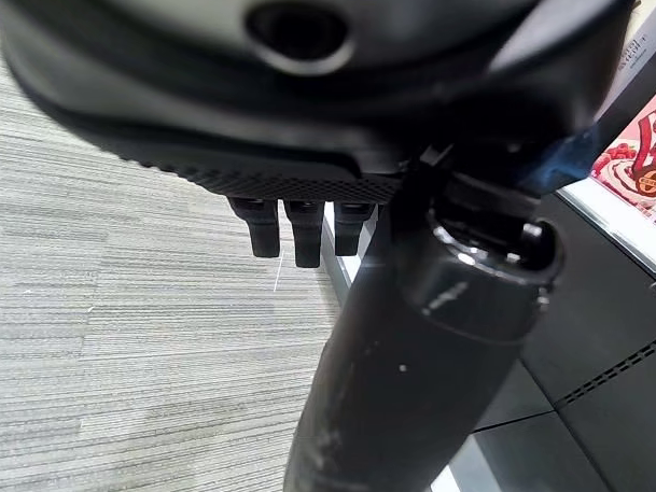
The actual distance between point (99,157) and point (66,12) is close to 41.1 inches.
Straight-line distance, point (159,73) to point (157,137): 0.4 inches.
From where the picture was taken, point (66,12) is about 1.6 inches away.
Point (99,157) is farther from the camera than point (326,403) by 32.3 inches.
